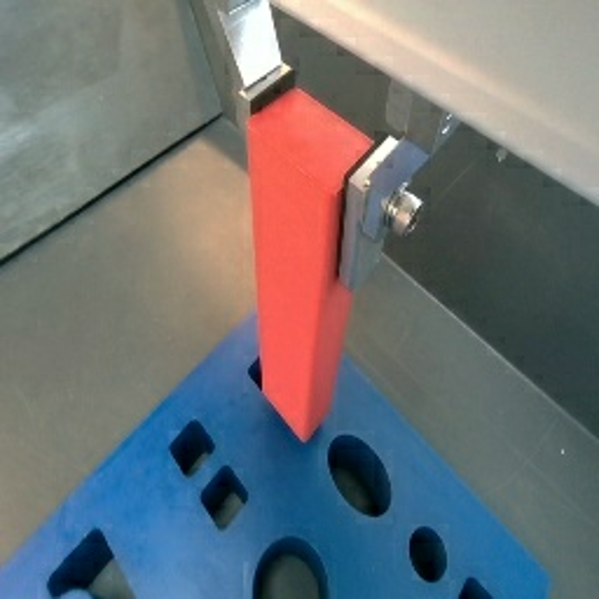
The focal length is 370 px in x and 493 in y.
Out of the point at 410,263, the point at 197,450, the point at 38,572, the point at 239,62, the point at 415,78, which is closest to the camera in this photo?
the point at 415,78

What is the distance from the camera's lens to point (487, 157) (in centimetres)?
29.2

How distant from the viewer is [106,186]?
1.338 feet

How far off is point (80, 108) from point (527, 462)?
0.502 metres

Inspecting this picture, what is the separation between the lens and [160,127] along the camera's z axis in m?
0.438

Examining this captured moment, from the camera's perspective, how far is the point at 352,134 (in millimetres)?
118

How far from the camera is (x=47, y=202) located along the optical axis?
377 millimetres

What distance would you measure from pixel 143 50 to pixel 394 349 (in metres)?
0.383

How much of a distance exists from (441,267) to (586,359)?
0.125m

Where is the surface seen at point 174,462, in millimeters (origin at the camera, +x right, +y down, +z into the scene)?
(-76, 78, 232)

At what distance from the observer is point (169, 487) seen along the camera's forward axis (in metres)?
0.225

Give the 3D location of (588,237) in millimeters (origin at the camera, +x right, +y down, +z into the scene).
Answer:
(215, -34, 263)

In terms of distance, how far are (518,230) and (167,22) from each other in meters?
0.424

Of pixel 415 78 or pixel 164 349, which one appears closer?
pixel 415 78

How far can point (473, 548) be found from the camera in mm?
216

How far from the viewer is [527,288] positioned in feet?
0.993

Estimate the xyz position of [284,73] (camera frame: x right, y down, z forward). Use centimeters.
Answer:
(-0.3, -5.9, 12.7)

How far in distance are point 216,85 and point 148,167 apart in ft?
0.405

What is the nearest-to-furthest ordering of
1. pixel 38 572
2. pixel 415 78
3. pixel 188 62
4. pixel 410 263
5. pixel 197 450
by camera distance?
pixel 415 78 < pixel 38 572 < pixel 197 450 < pixel 410 263 < pixel 188 62

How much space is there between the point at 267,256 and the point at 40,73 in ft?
1.231

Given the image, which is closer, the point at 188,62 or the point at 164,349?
the point at 164,349

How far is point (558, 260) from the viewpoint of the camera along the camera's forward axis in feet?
0.922
